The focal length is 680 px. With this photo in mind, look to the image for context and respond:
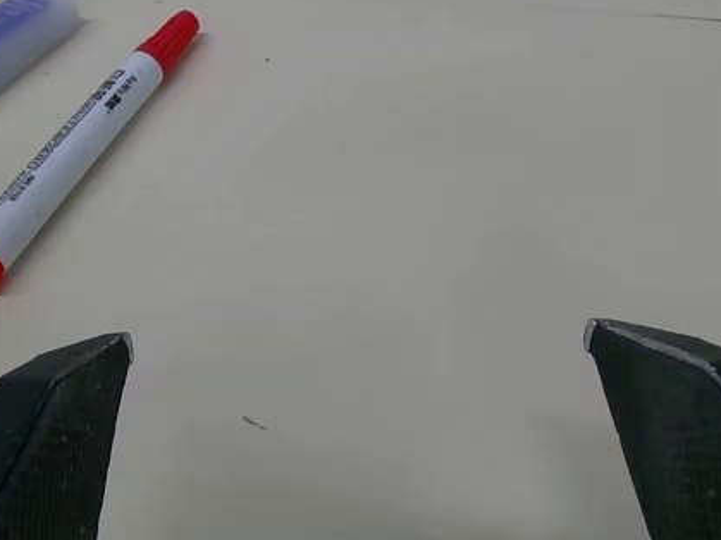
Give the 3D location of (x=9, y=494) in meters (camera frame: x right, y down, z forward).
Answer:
(-0.032, 0.021, 0.060)

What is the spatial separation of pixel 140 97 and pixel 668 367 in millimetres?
182

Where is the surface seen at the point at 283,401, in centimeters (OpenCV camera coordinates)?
(-1.6, 2.7, 13.8)

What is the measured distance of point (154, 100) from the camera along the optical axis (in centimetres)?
22.6

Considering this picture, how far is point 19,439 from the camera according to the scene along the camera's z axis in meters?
0.064

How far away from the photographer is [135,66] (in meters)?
0.217

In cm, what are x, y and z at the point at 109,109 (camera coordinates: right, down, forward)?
(-7.7, -4.9, 20.3)

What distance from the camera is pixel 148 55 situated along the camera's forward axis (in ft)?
0.731

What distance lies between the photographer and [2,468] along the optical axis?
6.0 centimetres

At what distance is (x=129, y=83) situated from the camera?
0.697ft

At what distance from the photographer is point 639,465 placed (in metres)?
0.094

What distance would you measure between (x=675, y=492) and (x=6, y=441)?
2.99 inches

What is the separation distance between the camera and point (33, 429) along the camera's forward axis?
6.6 cm

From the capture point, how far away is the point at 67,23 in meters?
0.246
